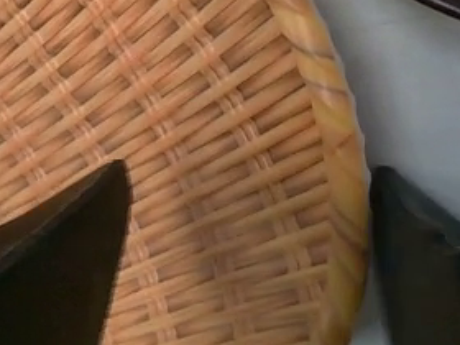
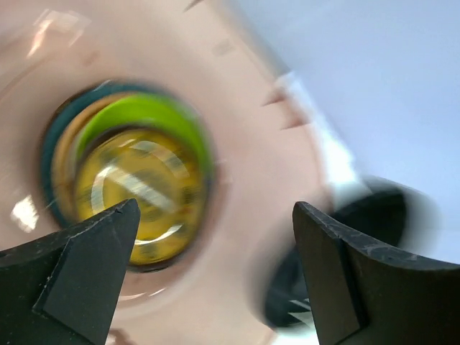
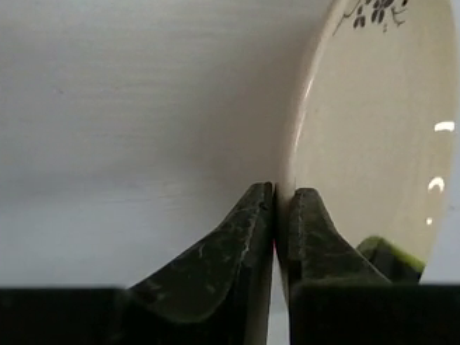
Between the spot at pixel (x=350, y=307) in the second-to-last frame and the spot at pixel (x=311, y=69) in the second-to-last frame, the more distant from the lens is the spot at pixel (x=311, y=69) in the second-to-last frame.
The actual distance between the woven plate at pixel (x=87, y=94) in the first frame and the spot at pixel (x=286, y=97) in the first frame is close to 66 millimetres.
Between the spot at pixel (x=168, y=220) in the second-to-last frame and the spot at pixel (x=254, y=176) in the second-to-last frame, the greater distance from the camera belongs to the spot at pixel (x=254, y=176) in the second-to-last frame.
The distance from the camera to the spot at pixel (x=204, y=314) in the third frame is 67 millimetres.
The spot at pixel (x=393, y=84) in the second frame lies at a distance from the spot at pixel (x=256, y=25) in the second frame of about 290 millimetres.
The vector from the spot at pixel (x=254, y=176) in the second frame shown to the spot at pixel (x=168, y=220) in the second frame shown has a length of 221 millimetres.
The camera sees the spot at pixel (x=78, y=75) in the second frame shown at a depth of 338 millimetres.
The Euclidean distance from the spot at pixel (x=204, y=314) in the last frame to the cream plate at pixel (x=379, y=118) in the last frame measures 164 millimetres.
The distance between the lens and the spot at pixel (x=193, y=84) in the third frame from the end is 156 millimetres.
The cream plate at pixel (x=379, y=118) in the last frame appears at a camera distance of 213 millimetres.
